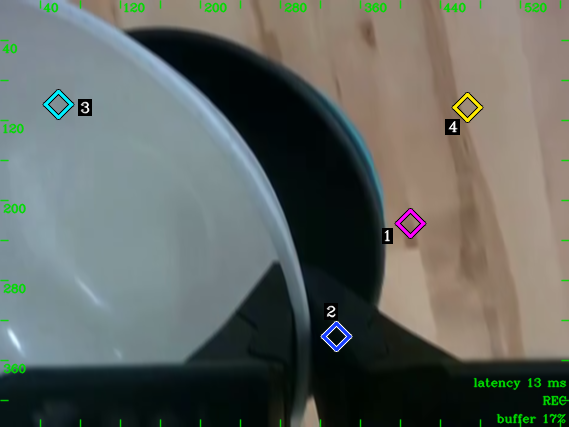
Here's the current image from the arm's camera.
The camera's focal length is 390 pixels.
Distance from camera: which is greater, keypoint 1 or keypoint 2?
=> Keypoint 1
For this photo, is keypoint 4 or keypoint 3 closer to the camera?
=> Keypoint 3
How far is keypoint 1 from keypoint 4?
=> 8.7 cm
